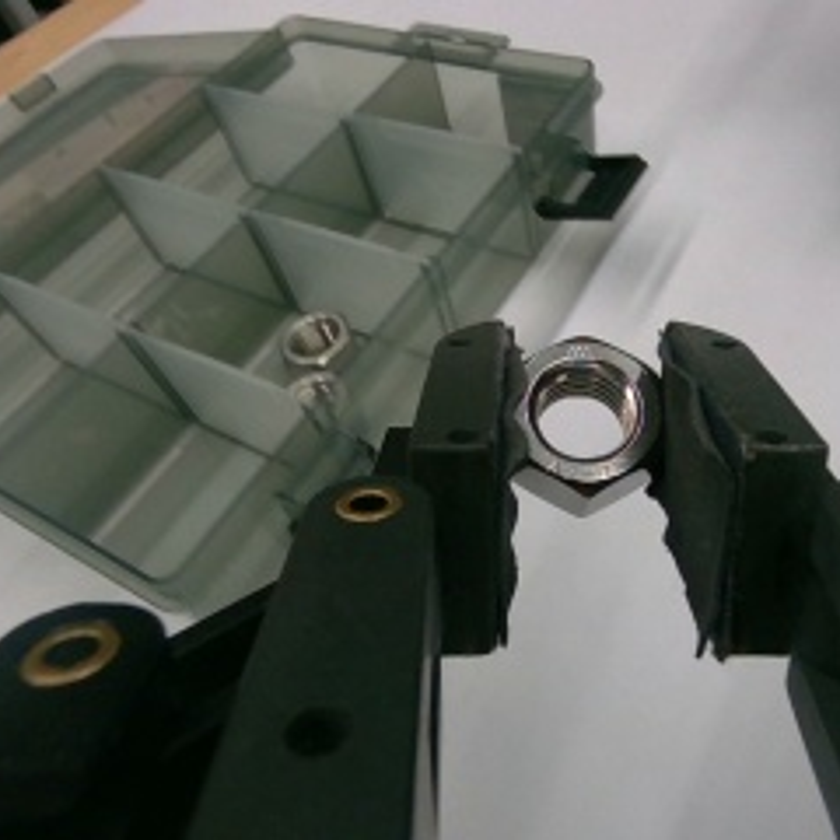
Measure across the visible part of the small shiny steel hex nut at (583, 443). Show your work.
True span ≈ 2.3 cm
Endpoints: (571, 511), (602, 346)
Span in pixels = √((602 − 571)² + (511 − 346)²) = 168 px
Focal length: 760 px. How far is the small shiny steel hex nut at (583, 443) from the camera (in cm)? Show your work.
Depth = focal length × true span / span in pixels = 760 × 2.3 / 168 = 10.4 cm
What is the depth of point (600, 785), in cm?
15.4
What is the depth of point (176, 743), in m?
0.063
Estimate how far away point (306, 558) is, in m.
0.068
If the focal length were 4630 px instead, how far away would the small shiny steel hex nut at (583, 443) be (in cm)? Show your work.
Depth = focal length × true span / span in pixels = 4630 × 2.3 / 168 = 63.4 cm
